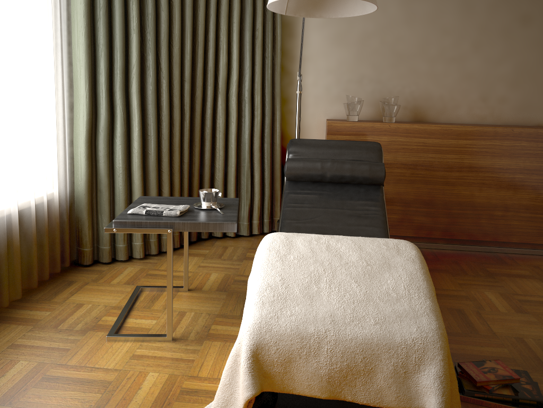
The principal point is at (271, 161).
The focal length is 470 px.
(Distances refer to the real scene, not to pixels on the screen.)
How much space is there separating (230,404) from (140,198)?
1239mm

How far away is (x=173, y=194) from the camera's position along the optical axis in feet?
10.3

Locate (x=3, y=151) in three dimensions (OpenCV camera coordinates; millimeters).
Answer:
(-1230, -46, 2149)

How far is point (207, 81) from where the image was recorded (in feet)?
10.7

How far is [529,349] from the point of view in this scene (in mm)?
2028

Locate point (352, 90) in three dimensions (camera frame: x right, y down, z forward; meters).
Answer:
(0.65, -0.57, 3.74)

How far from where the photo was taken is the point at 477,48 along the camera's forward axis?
3607mm

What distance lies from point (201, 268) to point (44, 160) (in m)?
1.09

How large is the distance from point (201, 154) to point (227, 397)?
6.91 ft

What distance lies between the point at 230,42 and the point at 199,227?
1.75 metres

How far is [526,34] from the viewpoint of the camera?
3.56 meters

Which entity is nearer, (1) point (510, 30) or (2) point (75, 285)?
(2) point (75, 285)

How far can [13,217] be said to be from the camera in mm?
2221

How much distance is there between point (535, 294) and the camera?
8.62ft

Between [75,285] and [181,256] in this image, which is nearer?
[75,285]

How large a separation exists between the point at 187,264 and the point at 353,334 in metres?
1.32

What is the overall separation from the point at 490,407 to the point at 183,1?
2702 millimetres

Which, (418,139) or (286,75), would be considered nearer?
(418,139)

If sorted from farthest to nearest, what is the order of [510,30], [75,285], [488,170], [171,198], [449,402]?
[510,30] > [488,170] > [75,285] > [171,198] > [449,402]

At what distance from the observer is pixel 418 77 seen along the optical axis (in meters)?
3.68

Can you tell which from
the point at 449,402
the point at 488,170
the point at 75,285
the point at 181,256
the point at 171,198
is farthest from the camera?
the point at 488,170

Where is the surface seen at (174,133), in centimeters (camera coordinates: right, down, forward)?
(-64, -19, 308)

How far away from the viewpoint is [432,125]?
129 inches
